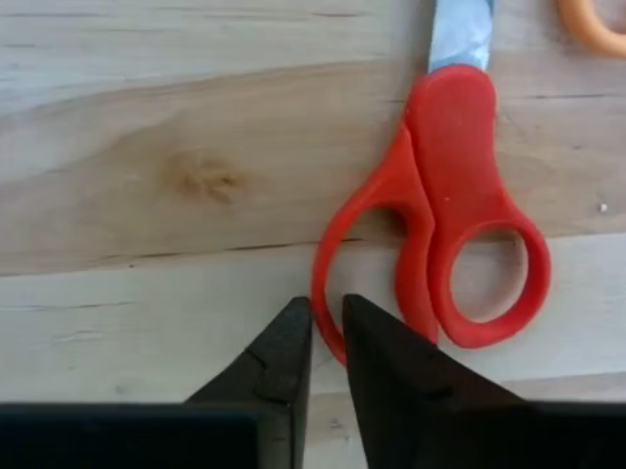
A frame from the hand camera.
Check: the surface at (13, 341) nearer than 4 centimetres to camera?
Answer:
no
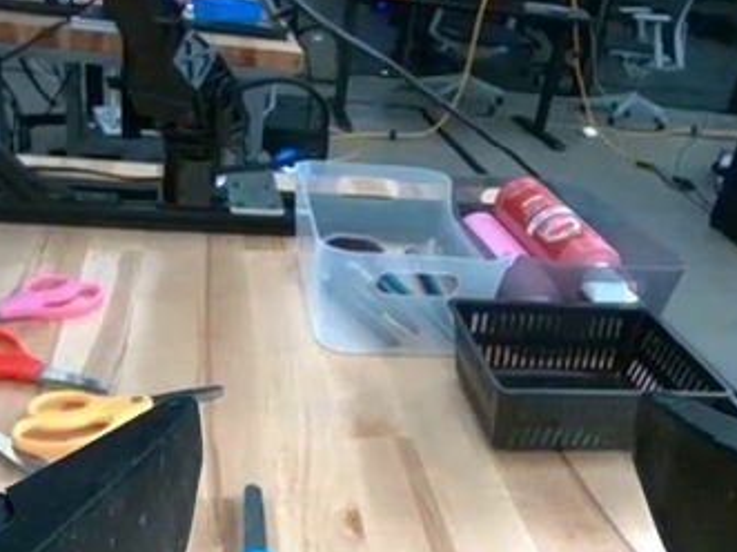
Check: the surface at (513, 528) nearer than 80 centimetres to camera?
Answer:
yes
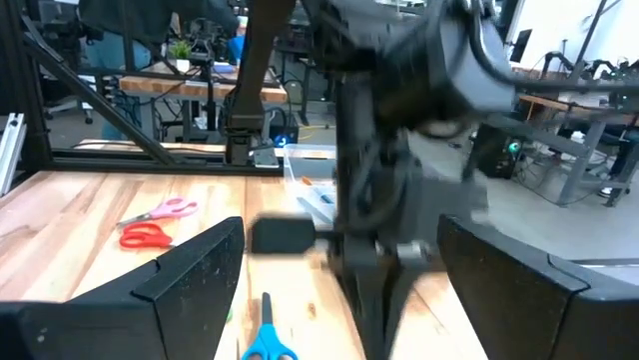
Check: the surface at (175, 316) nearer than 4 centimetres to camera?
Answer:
no
